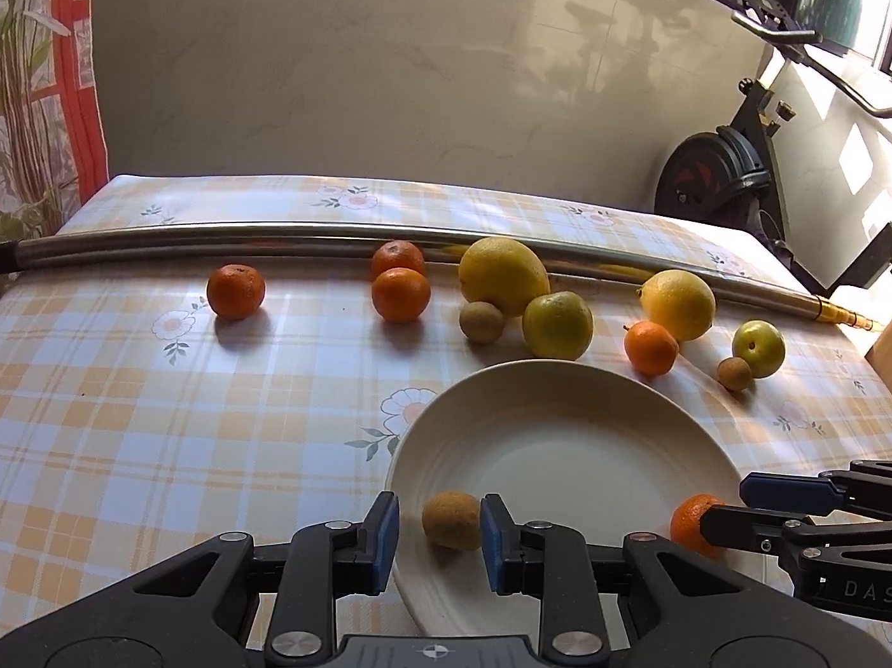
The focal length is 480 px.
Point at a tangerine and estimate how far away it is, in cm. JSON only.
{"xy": [401, 293], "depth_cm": 29.7}
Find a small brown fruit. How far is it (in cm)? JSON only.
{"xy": [450, 519], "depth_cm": 19.2}
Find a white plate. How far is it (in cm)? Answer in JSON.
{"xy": [578, 445], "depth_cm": 26.0}
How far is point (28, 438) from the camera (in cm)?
20.5
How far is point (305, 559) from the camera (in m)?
0.087
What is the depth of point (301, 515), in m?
0.212
